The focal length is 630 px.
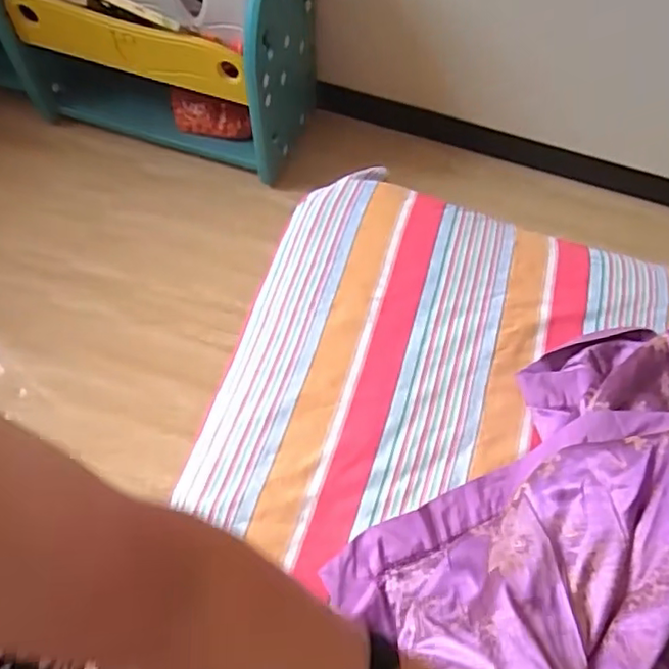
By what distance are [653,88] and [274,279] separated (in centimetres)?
110.3

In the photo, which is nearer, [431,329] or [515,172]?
[431,329]

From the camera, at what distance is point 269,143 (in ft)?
5.358

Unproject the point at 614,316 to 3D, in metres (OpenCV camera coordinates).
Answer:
(0.465, -0.033, 0.999)

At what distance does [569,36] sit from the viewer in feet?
4.594

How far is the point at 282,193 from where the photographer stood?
1696 millimetres

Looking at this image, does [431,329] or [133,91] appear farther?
[133,91]

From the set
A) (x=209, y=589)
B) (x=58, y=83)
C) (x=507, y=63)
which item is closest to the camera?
(x=209, y=589)

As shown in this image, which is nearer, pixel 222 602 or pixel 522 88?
pixel 222 602

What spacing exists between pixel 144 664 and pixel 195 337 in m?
1.196

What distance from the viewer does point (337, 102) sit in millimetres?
1787

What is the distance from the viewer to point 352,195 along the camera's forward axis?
1.120 meters

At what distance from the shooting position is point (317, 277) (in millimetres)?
1036

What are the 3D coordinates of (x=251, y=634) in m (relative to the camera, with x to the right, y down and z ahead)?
(-0.044, 0.167, 0.361)

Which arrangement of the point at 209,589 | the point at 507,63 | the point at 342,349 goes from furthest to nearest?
the point at 507,63 → the point at 342,349 → the point at 209,589

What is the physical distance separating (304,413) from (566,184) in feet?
3.931

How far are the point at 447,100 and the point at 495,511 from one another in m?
1.219

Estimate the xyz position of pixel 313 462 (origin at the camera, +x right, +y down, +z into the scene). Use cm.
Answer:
(-2.4, 17.7, 89.4)

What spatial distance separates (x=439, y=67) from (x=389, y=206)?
0.728 m

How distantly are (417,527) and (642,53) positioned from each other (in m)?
1.224

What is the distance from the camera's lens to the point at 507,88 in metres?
1.597

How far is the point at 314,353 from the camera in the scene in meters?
0.973

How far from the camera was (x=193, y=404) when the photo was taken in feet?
4.812
